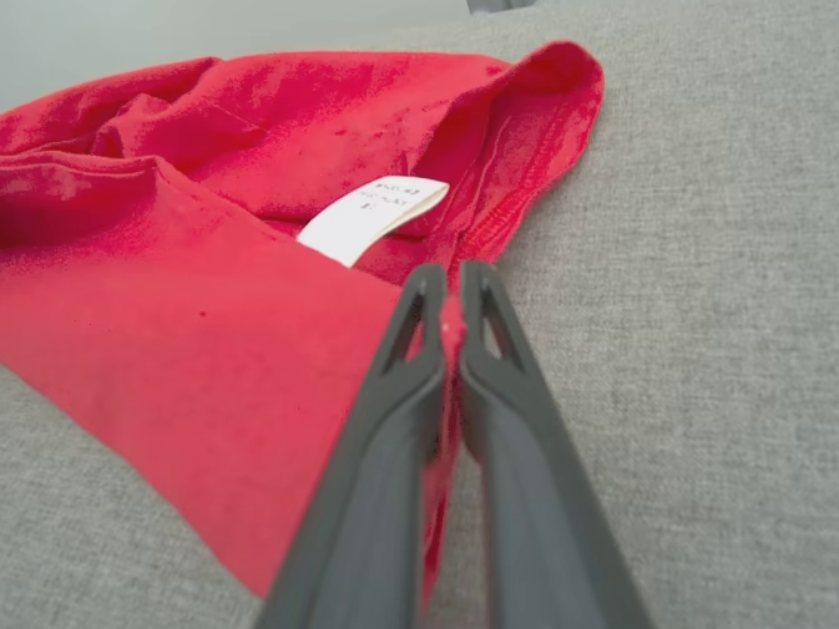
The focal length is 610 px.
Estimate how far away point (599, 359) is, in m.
0.14
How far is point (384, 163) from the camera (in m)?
0.19
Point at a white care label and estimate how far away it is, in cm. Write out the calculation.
Location: (372, 217)
Edge pixels: (319, 251), (421, 177)
Size in the image = √((421 − 319)² + (251 − 177)²) = 126 px
Real size ≈ 3.4 cm
Distance = focal length × real size ÷ size in the image = 610 × 3.4 ÷ 126 = 16.5 cm
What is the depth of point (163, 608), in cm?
13.4
